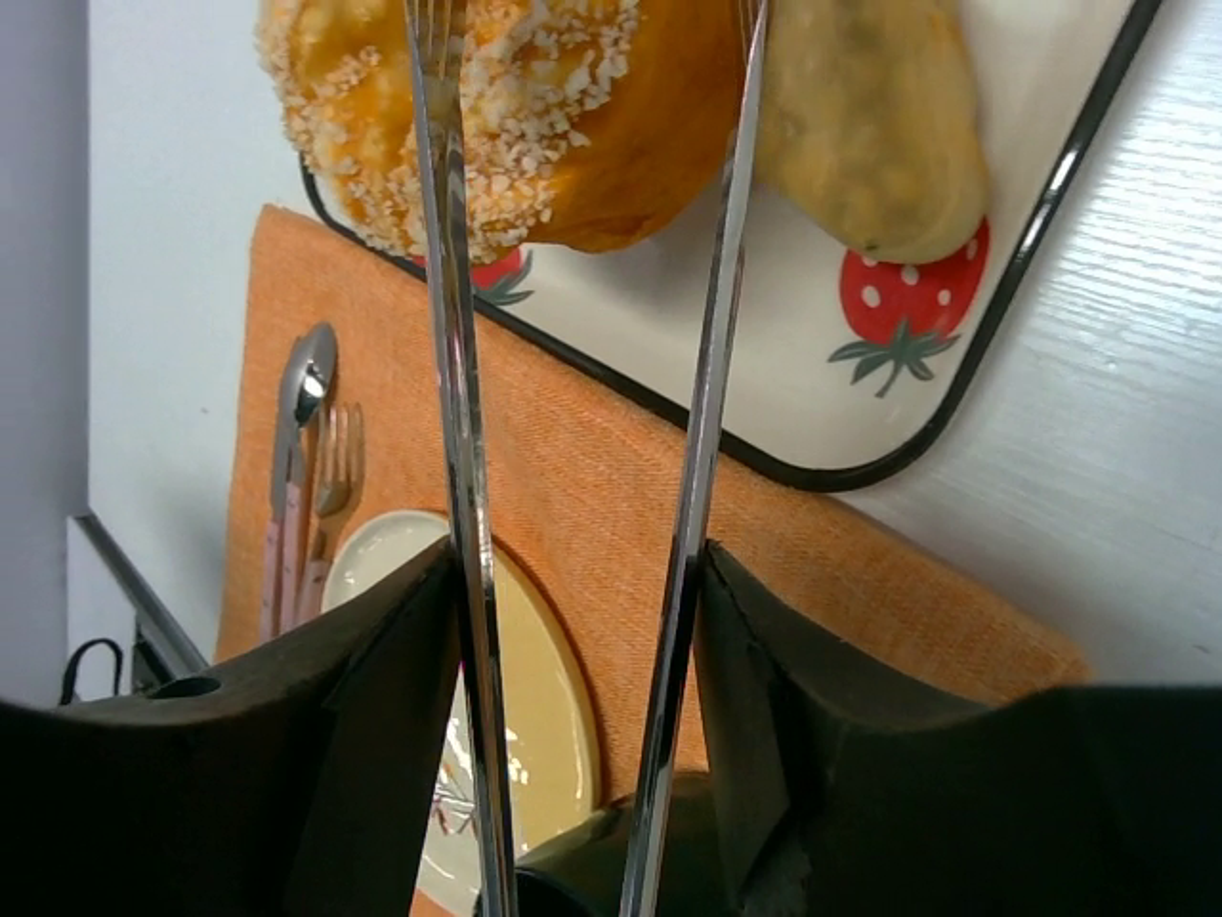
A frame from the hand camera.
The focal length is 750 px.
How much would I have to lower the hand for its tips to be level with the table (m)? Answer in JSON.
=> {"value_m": 0.117}
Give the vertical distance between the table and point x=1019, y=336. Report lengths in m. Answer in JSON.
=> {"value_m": 0.000}
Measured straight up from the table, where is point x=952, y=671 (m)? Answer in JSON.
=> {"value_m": 0.026}
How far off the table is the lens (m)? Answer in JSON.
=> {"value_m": 0.224}
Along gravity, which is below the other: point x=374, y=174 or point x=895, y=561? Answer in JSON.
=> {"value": "point x=895, y=561"}
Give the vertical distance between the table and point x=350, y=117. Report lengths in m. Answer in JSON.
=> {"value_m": 0.114}
